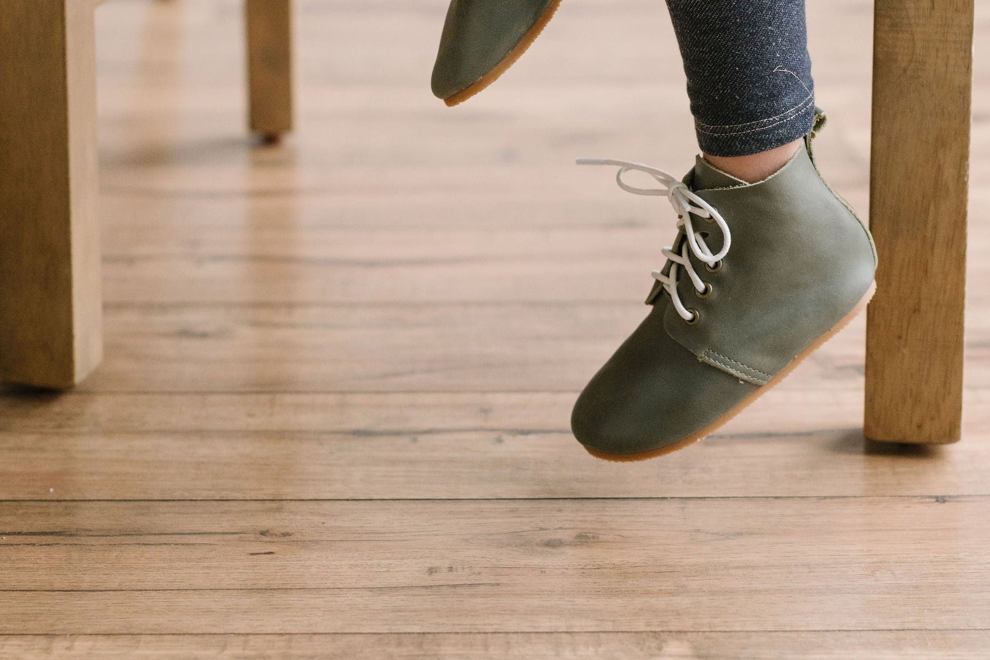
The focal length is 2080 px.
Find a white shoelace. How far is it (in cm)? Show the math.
Location: (686, 222)
Edges: (637, 161), (708, 290)
Size in pixels = sqrt((708 - 637)^2 + (290 - 161)^2) = 147 px
Actual size ≈ 5.9 cm
Distance = focal length * actual size / size in pixels = 2080 * 5.9 / 147 = 83.5 cm
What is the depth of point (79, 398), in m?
0.930
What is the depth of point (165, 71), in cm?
142.2
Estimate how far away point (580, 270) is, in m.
1.070
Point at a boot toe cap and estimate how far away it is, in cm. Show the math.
Location: (651, 396)
Edges: (572, 428), (747, 382)
Size in pixels = sqrt((747 - 572)^2 + (428 - 382)^2) = 181 px
Actual size ≈ 7.2 cm
Distance = focal length * actual size / size in pixels = 2080 * 7.2 / 181 = 82.7 cm
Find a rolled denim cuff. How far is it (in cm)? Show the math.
Location: (756, 132)
Edges: (698, 146), (812, 118)
Size in pixels = sqrt((812 - 698)^2 + (146 - 118)^2) = 117 px
Actual size ≈ 4.7 cm
Distance = focal length * actual size / size in pixels = 2080 * 4.7 / 117 = 83.6 cm
